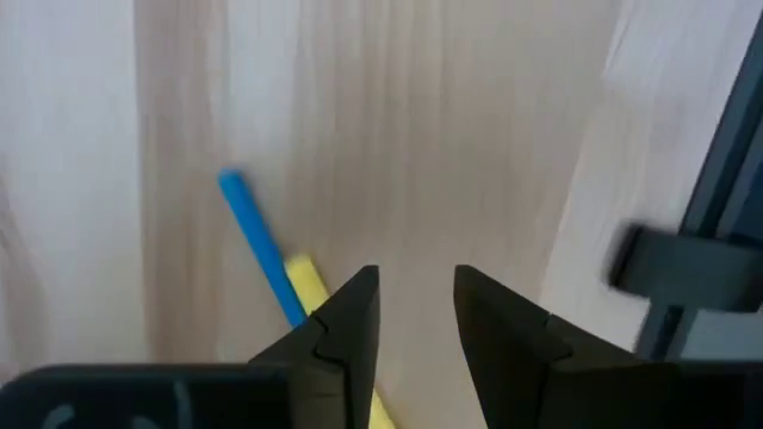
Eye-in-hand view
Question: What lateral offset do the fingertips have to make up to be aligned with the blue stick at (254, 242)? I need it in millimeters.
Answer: left: 52 millimeters

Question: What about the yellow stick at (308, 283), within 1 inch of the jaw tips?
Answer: no

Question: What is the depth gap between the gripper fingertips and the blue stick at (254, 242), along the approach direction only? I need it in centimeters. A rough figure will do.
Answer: about 2 centimeters

